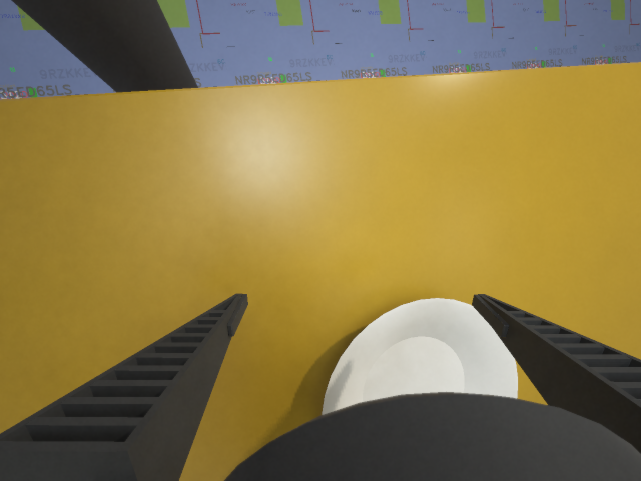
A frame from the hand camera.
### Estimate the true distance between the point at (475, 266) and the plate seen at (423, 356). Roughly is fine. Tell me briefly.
8 centimeters

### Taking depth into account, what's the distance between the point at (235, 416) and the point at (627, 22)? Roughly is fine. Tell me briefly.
The distance is about 201 centimeters.

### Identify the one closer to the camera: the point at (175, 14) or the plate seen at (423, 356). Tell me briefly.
The plate seen at (423, 356) is nearer.

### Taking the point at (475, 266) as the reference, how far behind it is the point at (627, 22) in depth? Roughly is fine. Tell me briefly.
Looks like 99 centimeters.

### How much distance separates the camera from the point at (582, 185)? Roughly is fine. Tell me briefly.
Roughly 22 centimeters from the viewpoint.

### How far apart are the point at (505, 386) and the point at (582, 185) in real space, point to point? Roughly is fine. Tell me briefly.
My estimate is 17 centimeters.

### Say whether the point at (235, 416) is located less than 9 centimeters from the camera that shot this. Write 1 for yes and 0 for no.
0

